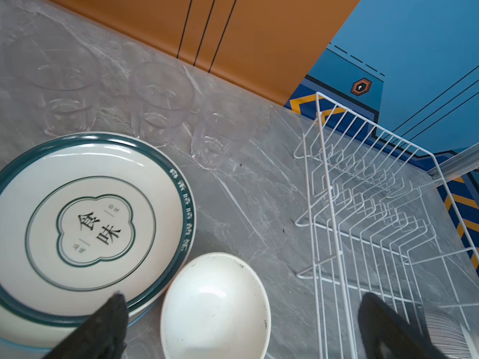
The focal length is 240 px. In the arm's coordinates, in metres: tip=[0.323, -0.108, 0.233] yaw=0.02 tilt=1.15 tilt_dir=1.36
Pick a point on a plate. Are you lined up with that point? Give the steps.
Plate: pixel (81, 218)
Spot straight below the gripper: (159, 336)
Offset right in the image: about -0.095 m
Offset up in the image: about 0.098 m
Image right, in the arm's axes = (cos(yaw), sin(yaw)) = (cos(0.02), sin(0.02)) = (1.000, 0.020)
Image up, in the arm's axes = (-sin(yaw), cos(yaw)) = (-0.020, 1.000)
Move = offset right * image right + offset up * image up = -0.095 * (1.000, 0.020) + 0.098 * (-0.020, 1.000) = (-0.097, 0.096) m
New position = tip + move = (0.323, -0.108) + (-0.097, 0.096) = (0.226, -0.012) m
Length of the move = sqrt((-0.097)^2 + 0.096^2) = 0.136 m
Lined up (within 0.02 m)? 0.136 >= 0.02, so no
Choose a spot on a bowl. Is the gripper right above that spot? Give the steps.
Bowl: pixel (216, 307)
Spot straight below the gripper: (159, 336)
Offset right in the image: about 0.071 m
Offset up in the image: about 0.032 m
Image right, in the arm's axes = (cos(yaw), sin(yaw)) = (cos(0.02), sin(0.02)) = (1.000, 0.020)
Image up, in the arm's axes = (-sin(yaw), cos(yaw)) = (-0.020, 1.000)
Move = offset right * image right + offset up * image up = 0.071 * (1.000, 0.020) + 0.032 * (-0.020, 1.000) = (0.070, 0.033) m
New position = tip + move = (0.323, -0.108) + (0.070, 0.033) = (0.393, -0.075) m
Length of the move = sqrt(0.070^2 + 0.033^2) = 0.077 m
Lined up (within 0.02 m)? 0.077 >= 0.02, so no
